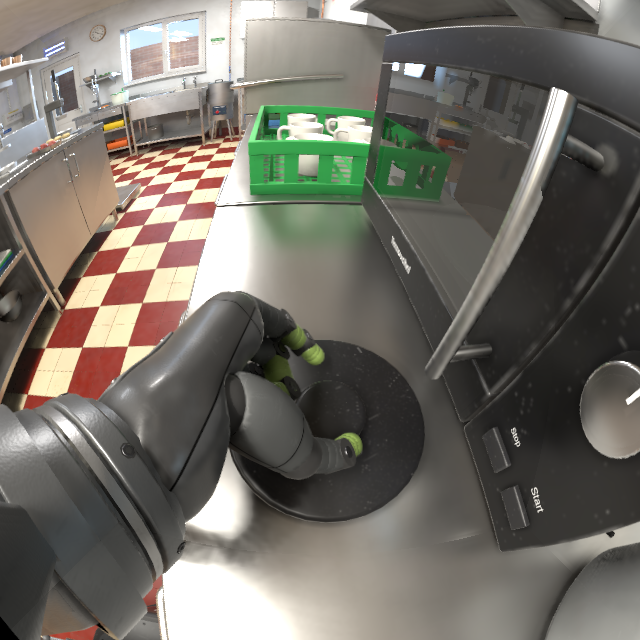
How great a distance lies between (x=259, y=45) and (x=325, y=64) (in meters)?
0.30

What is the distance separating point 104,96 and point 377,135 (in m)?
5.57

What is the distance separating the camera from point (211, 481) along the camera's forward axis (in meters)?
0.07

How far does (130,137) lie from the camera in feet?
11.06

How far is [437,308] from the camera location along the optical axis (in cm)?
25.2

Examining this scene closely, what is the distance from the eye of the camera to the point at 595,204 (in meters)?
0.09

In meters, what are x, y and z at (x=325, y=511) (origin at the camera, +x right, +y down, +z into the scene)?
(0.003, 0.119, 0.160)

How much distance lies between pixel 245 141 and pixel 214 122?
389.5 cm

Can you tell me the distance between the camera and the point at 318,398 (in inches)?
7.86

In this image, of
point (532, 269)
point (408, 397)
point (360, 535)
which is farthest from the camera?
point (408, 397)

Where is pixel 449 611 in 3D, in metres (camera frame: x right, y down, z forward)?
(0.091, 0.206, 0.124)

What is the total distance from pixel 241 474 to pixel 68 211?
6.969 feet

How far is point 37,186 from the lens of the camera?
101.0 centimetres

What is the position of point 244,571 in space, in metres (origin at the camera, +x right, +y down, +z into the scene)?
(-0.050, 0.167, 0.145)

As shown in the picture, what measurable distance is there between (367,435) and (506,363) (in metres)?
0.11

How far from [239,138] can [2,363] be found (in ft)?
13.15

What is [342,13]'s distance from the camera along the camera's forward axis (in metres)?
1.72

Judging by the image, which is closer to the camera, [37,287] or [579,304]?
[579,304]

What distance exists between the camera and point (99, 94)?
9.517 ft

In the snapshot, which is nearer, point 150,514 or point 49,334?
point 150,514

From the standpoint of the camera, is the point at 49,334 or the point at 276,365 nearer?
the point at 276,365

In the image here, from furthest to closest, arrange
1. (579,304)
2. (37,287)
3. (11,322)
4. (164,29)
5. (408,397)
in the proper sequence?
1. (164,29)
2. (37,287)
3. (11,322)
4. (408,397)
5. (579,304)

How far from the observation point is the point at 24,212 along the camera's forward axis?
946 mm
